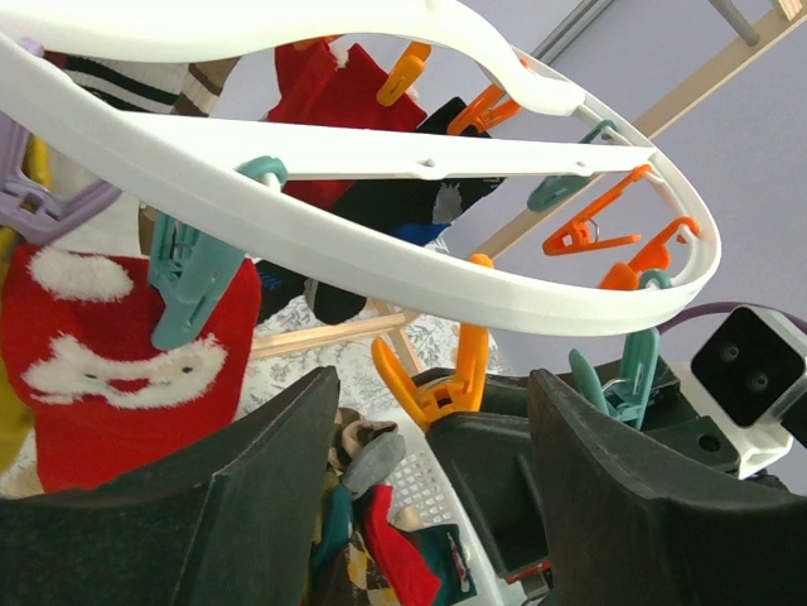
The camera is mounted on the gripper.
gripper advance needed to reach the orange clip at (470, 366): 2.0 cm
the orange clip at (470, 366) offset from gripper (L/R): 1.2 cm to the right
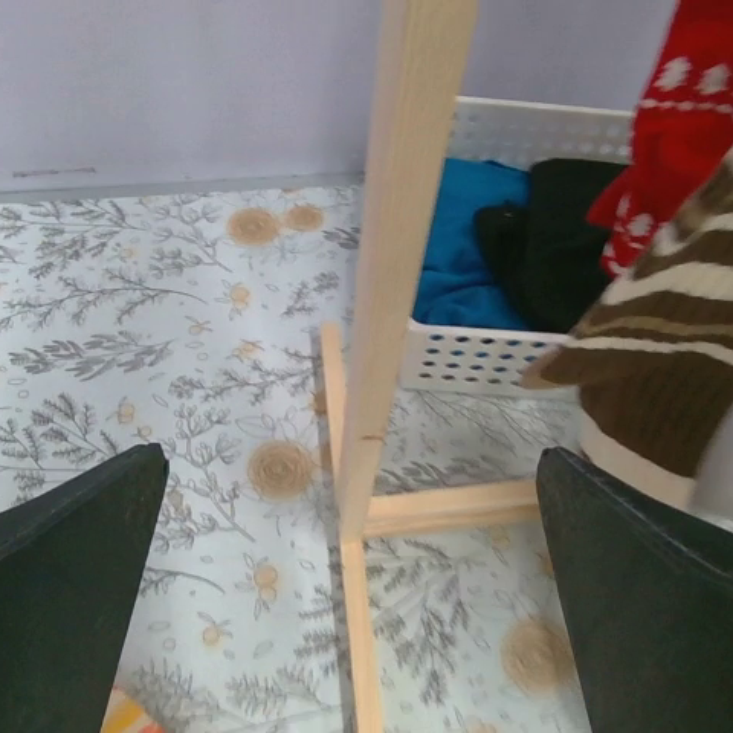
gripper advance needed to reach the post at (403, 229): 4.3 cm
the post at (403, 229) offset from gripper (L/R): 1.2 cm to the right
